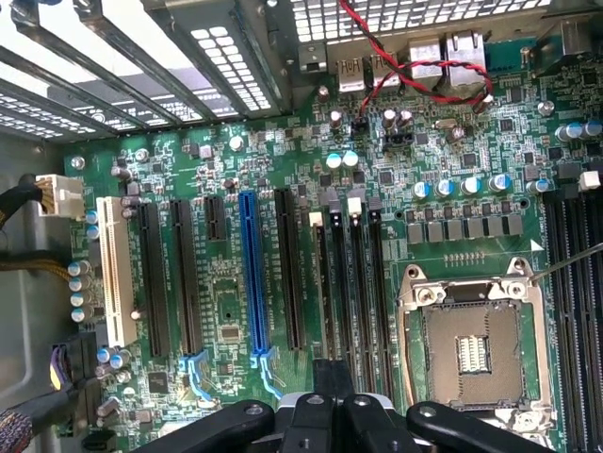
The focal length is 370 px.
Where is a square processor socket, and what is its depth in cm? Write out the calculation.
Location: (472, 344)
Opposite edges: (469, 302), (476, 409)
Apparent size = sqrt((476 - 469)^2 + (409 - 302)^2) = 107 px
True size: about 5.9 cm
Distance = focal length * true size / apparent size = 370 * 5.9 / 107 = 20.4 cm
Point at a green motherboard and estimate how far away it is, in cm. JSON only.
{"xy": [265, 160], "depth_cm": 21.5}
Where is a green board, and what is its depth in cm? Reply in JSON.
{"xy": [285, 150], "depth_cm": 21.4}
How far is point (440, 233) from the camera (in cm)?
19.9
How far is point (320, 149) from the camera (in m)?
0.21
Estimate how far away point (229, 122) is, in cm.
21.9
